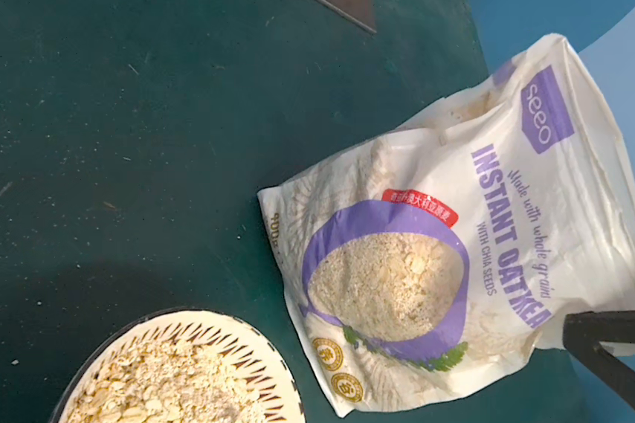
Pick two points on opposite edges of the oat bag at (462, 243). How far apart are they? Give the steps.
True size ≈ 12.3 cm
Edge pixels: (405, 123), (521, 365)
Apparent size = √((521 - 405)² + (365 - 123)²) = 268 px
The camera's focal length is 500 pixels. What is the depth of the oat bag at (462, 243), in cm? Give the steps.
Distance = focal length · true size / apparent size = 500 · 12.3 / 268 = 22.9 cm
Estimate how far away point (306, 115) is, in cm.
38.0
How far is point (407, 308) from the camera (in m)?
0.248
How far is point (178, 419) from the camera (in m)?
0.202
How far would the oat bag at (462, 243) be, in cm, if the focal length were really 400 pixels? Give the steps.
Distance = focal length · true size / apparent size = 400 · 12.3 / 268 = 18.4 cm
